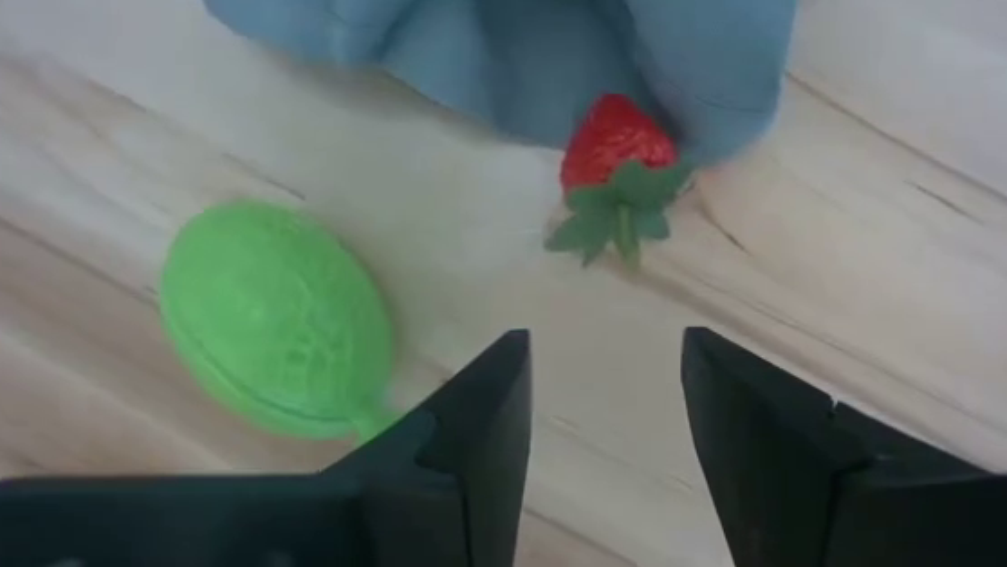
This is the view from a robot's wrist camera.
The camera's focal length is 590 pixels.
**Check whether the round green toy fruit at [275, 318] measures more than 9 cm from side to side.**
no

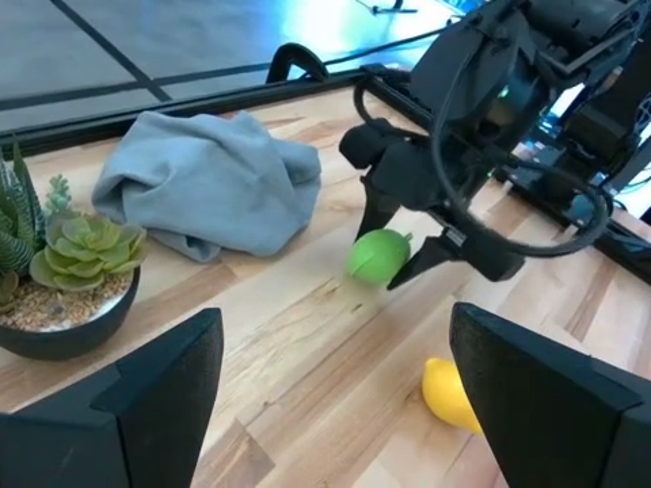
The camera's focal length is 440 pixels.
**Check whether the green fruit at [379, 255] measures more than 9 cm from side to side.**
no

